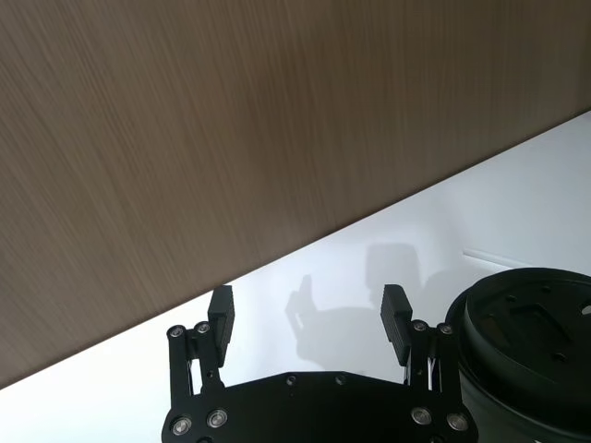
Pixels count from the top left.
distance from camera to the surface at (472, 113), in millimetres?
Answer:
481
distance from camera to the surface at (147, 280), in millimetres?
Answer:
362
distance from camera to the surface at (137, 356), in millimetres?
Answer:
333
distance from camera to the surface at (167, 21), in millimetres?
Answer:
288
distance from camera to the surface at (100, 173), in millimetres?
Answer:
307
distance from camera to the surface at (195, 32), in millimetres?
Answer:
300
